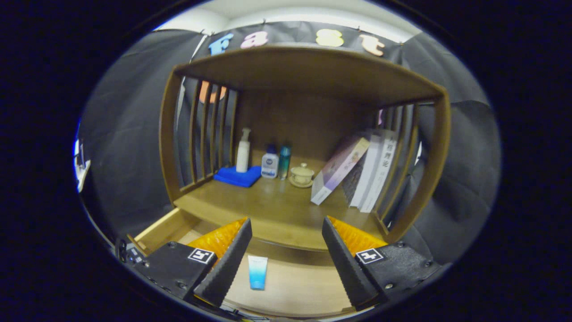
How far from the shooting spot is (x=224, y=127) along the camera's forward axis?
0.463 metres

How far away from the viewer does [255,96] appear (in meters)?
0.495

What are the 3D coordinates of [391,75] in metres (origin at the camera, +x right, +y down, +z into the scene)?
(0.183, -0.181, 0.156)

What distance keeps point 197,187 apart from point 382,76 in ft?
1.880

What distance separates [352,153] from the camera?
0.331 meters

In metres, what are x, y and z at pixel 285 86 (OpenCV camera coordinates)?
(-0.013, -0.273, 0.392)

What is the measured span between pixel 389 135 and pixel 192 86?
1262 mm

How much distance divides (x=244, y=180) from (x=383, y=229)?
0.438 meters

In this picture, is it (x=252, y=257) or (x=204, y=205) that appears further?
(x=204, y=205)

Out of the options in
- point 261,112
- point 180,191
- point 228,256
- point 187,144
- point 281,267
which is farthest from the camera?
point 187,144

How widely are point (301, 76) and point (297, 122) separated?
23.1cm

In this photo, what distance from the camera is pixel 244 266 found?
0.242m

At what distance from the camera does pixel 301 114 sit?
49.1cm

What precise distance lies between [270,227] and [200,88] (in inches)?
17.40

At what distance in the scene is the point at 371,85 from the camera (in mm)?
240

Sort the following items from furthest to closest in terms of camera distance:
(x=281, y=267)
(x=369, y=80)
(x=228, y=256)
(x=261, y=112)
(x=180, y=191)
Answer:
(x=261, y=112) → (x=180, y=191) → (x=281, y=267) → (x=369, y=80) → (x=228, y=256)

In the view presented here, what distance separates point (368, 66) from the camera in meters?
0.160

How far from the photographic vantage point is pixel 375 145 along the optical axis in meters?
0.325

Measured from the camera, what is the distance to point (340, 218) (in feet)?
1.062

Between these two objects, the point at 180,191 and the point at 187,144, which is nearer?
the point at 180,191

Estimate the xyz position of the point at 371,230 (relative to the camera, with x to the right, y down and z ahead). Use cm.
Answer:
(19.8, 18.8, 27.1)

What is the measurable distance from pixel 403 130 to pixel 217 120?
570 millimetres

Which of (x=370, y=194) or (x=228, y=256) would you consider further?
(x=370, y=194)
